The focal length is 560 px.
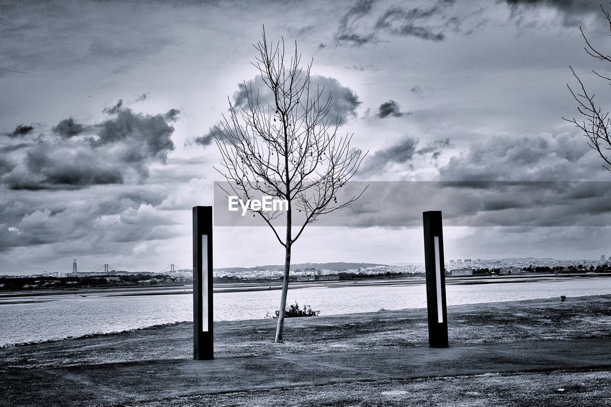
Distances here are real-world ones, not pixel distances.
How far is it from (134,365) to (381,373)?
11.3 ft

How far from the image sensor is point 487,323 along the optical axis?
13172mm

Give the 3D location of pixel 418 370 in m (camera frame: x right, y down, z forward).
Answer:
(1.39, 2.05, 6.89)

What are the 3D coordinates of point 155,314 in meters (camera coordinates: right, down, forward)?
(-10.78, 7.95, 40.44)

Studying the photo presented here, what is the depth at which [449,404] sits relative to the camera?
5047 millimetres

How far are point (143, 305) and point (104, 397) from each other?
183 ft

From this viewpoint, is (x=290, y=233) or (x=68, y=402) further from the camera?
(x=290, y=233)

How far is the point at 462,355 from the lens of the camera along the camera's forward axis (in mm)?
8195

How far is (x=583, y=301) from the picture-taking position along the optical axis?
59.2 feet

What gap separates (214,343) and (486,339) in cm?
518

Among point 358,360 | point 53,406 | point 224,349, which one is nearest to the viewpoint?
point 53,406

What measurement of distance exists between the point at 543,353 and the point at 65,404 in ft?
20.9

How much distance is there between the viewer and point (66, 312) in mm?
49500

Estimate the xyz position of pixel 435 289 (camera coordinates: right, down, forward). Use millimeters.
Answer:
(2212, 1461, 9578)

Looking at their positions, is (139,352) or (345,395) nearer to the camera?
(345,395)

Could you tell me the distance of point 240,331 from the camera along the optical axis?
13.0 meters

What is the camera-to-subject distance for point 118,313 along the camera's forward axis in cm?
4422

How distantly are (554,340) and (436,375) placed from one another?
4.51m

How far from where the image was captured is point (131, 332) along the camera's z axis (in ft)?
53.0

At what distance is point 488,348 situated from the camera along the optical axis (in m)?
9.04

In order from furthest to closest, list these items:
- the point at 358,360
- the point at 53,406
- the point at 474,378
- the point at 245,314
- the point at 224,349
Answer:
the point at 245,314 → the point at 224,349 → the point at 358,360 → the point at 474,378 → the point at 53,406

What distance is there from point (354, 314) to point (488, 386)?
11.7 metres

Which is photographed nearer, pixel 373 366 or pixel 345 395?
pixel 345 395
